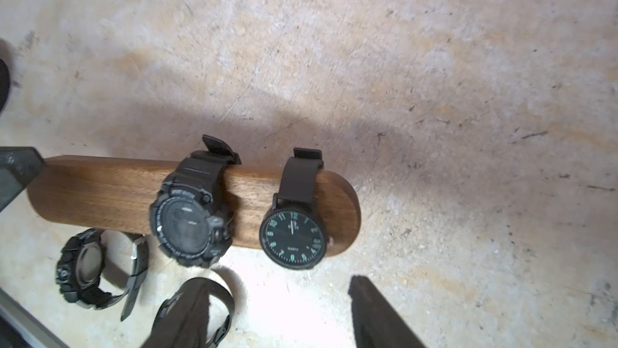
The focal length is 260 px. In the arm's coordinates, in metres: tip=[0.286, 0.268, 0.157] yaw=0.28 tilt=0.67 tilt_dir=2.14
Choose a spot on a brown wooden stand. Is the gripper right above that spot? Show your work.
Brown wooden stand: at (91, 192)
Where the gripper would land: (300, 264)
Offset right in the image ≈ -0.154 m
Offset up in the image ≈ 0.038 m
Image right, in the arm's axes = (cos(yaw), sin(yaw)) = (cos(0.28), sin(0.28)) = (0.961, 0.276)
Image up, in the arm's axes = (-sin(yaw), cos(yaw)) = (-0.276, 0.961)
Move = offset right × image right + offset up × image up = -0.154 × (0.961, 0.276) + 0.038 × (-0.276, 0.961) = (-0.158, -0.006) m
Goal = tip + move = (0.286, 0.268) + (-0.158, -0.006) = (0.128, 0.262) m
Distance to move = √((-0.158)² + (-0.006)²) = 0.158 m
Lined up (within 0.02 m)? 0.158 ≥ 0.02, so no
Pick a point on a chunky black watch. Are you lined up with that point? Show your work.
Chunky black watch: at (190, 211)
Where the gripper would land: (300, 264)
Offset right in the image ≈ -0.064 m
Offset up in the image ≈ 0.028 m
Image right, in the arm's axes = (cos(yaw), sin(yaw)) = (cos(0.28), sin(0.28)) = (0.961, 0.276)
Image up, in the arm's axes = (-sin(yaw), cos(yaw)) = (-0.276, 0.961)
Move = offset right × image right + offset up × image up = -0.064 × (0.961, 0.276) + 0.028 × (-0.276, 0.961) = (-0.069, 0.009) m
Goal = tip + move = (0.286, 0.268) + (-0.069, 0.009) = (0.217, 0.277) m
Distance to move = √((-0.069)² + 0.009²) = 0.070 m
Lined up (within 0.02 m)? 0.070 ≥ 0.02, so no
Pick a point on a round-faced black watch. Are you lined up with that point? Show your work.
Round-faced black watch: at (81, 263)
Where the gripper would land: (300, 264)
Offset right in the image ≈ -0.211 m
Offset up in the image ≈ -0.021 m
Image right, in the arm's axes = (cos(yaw), sin(yaw)) = (cos(0.28), sin(0.28)) = (0.961, 0.276)
Image up, in the arm's axes = (-sin(yaw), cos(yaw)) = (-0.276, 0.961)
Move = offset right × image right + offset up × image up = -0.211 × (0.961, 0.276) + (-0.021) × (-0.276, 0.961) = (-0.197, -0.078) m
Goal = tip + move = (0.286, 0.268) + (-0.197, -0.078) = (0.089, 0.190) m
Distance to move = √((-0.197)² + (-0.078)²) = 0.212 m
Lined up (within 0.02 m)? 0.212 ≥ 0.02, so no
